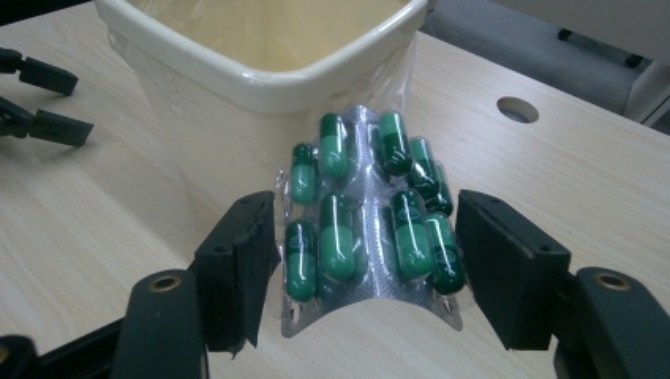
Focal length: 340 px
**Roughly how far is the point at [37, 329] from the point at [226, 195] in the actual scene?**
From the point at [37, 329] to the point at [226, 195] it is 14.0 cm.

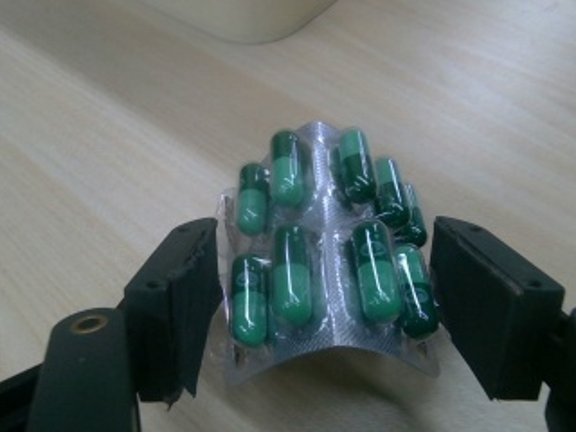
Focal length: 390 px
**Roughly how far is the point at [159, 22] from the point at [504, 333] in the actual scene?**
From the point at [159, 22] to the point at [504, 333] it is 18.2 cm.

